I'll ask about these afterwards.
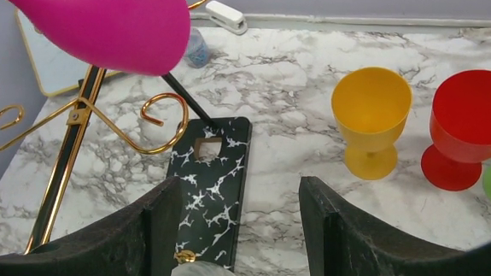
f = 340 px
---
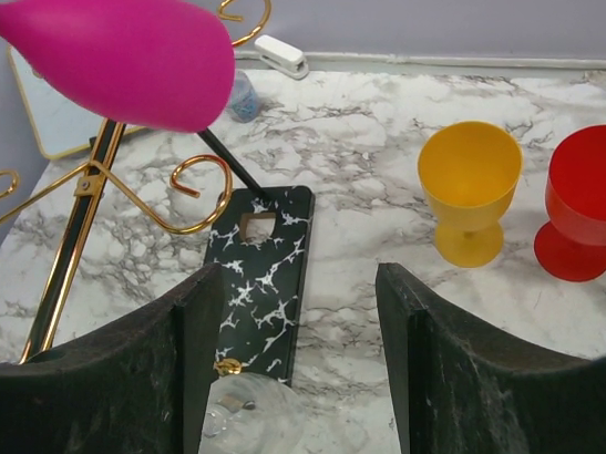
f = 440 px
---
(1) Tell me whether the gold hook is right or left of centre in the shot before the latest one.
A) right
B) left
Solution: B)
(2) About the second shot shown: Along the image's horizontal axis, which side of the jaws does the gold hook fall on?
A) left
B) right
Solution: A)
